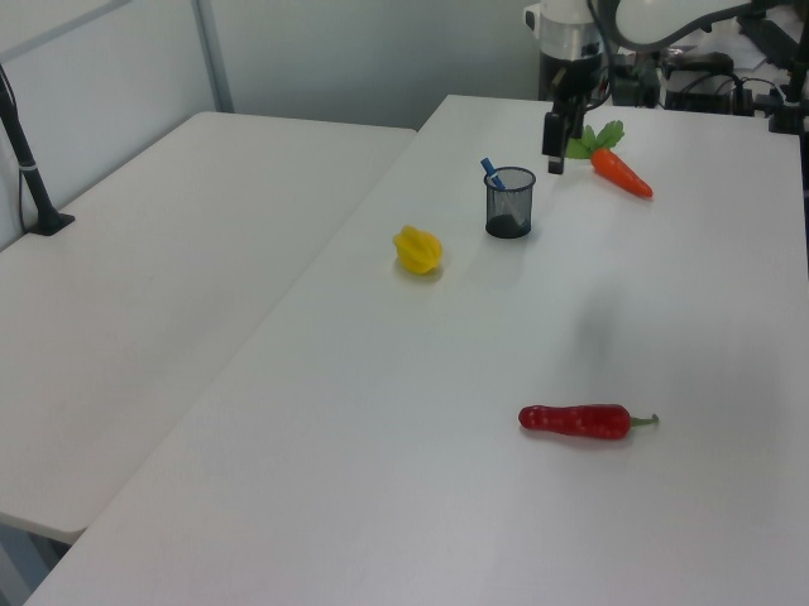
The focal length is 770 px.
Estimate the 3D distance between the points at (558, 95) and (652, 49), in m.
0.174
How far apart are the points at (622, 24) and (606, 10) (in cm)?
2.5
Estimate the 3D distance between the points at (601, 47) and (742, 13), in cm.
19.1
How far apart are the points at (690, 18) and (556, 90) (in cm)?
22.3
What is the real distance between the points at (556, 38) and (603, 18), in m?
0.110
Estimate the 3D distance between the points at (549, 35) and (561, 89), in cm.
7.4
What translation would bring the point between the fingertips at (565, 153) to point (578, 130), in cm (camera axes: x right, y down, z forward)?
2.2, -3.6, 1.6
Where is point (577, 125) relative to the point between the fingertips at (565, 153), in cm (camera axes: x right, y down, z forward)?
1.9, -4.2, 1.1
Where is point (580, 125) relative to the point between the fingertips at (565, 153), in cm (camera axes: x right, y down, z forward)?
2.4, -4.2, 0.8
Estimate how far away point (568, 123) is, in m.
1.039
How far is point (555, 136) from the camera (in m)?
1.011
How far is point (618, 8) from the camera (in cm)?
81.3
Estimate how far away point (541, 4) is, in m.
0.946
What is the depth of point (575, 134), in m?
1.131
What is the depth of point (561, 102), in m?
1.011
